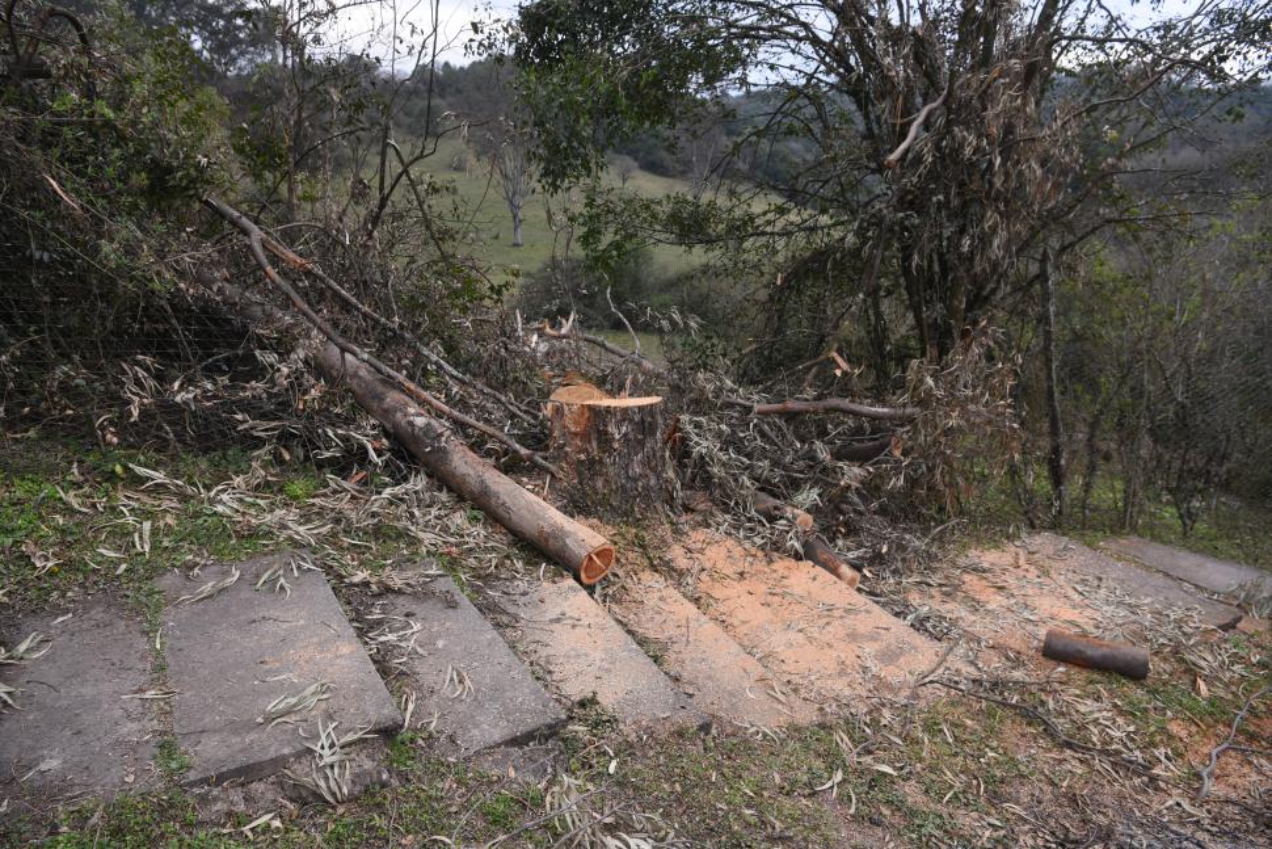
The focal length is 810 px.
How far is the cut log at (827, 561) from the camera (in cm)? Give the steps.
Endpoints: (803, 540), (857, 586)
True size ≈ 38.2 cm
Size in the image = √((857 - 803)² + (586 - 540)²) = 71 px
Distance from the camera = focal length × true size / size in the image = 810 × 38.2 / 71 = 435.8 cm
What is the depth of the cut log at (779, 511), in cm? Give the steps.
Endpoints: (752, 499), (815, 528)
True size ≈ 39.2 cm
Size in the image = √((815 - 752)² + (528 - 499)²) = 69 px
Distance from the camera = focal length × true size / size in the image = 810 × 39.2 / 69 = 460.2 cm
